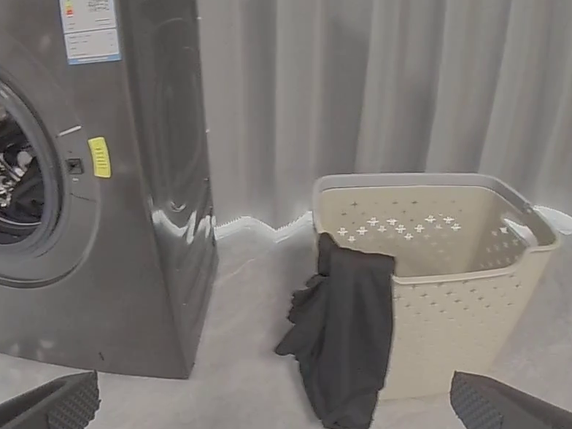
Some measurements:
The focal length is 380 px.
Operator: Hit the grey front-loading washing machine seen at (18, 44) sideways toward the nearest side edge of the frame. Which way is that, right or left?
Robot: left
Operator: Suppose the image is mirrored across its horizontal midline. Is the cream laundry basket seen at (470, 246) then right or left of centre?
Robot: right
